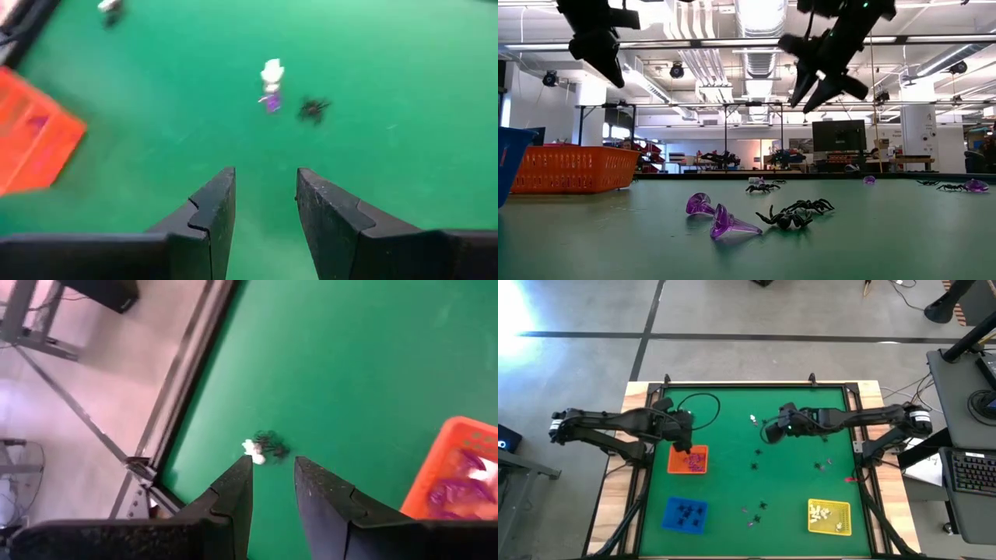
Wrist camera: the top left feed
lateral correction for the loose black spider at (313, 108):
right 0.054 meters
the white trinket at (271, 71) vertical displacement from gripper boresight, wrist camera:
up 0.027 meters
